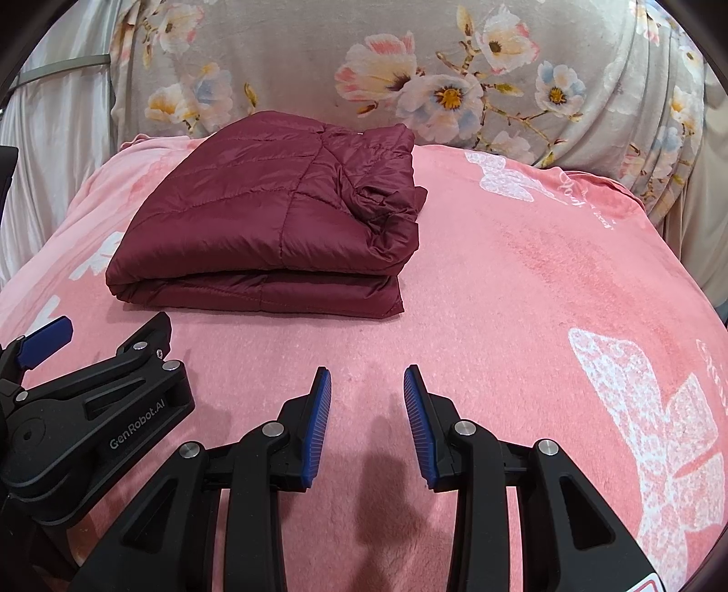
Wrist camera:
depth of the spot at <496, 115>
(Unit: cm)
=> Depth: 52.9 cm.
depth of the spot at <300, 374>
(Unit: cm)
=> Depth: 15.4 cm.
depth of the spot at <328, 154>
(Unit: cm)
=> Depth: 21.3 cm.
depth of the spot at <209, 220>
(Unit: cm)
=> Depth: 15.9 cm.
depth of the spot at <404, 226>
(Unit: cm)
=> Depth: 16.7 cm.
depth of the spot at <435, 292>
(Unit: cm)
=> Depth: 21.3 cm.
